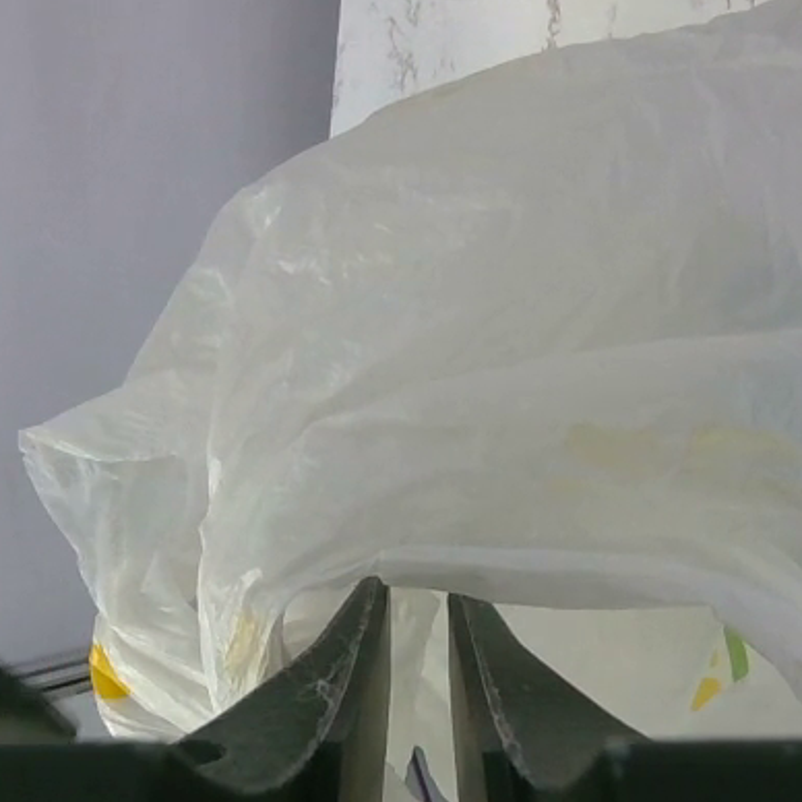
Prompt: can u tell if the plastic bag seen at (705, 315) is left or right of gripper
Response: right

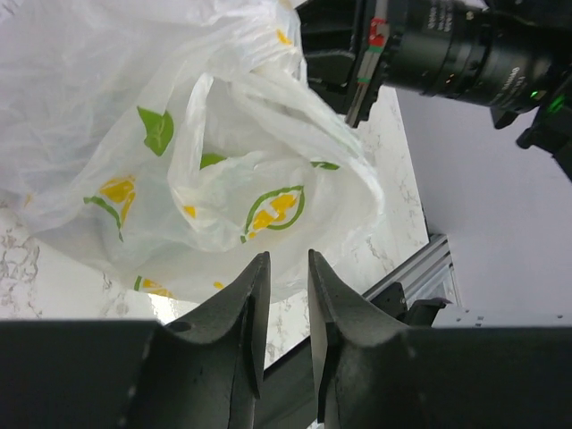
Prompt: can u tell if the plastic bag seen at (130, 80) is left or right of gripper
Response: left

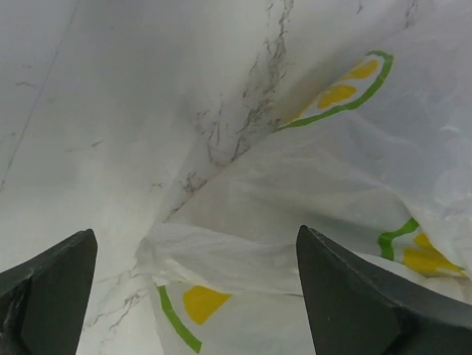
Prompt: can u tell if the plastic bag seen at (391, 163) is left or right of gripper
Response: right

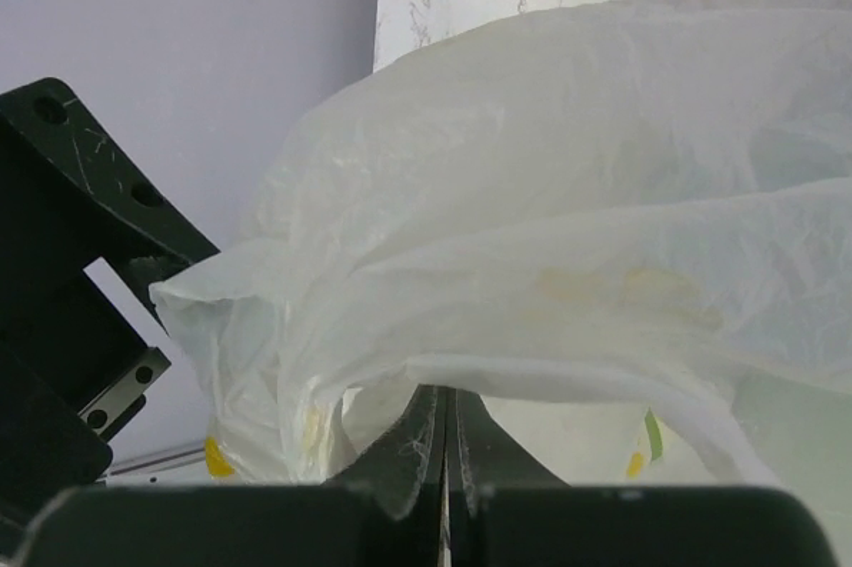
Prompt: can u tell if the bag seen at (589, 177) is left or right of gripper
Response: right

